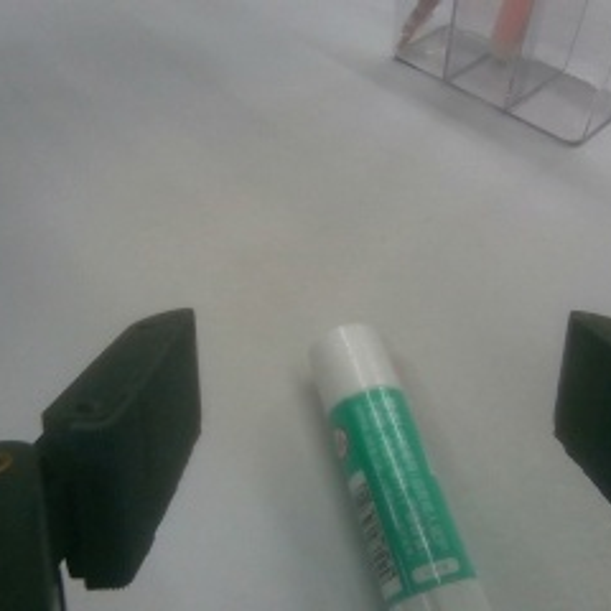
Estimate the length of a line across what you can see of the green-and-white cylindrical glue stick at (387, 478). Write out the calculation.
Actual size ≈ 2.4 cm
Edges: (350, 494), (428, 462)
Apparent size = √((428 - 350)² + (494 - 462)²) = 84 px
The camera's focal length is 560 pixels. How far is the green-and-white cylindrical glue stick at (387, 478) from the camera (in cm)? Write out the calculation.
Depth = focal length × actual size / apparent size = 560 × 2.4 / 84 = 16.0 cm
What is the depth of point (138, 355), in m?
0.08
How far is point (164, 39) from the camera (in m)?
0.35
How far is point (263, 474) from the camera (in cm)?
17.9
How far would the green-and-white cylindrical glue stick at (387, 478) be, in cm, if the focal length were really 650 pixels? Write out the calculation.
Depth = focal length × actual size / apparent size = 650 × 2.4 / 84 = 18.6 cm
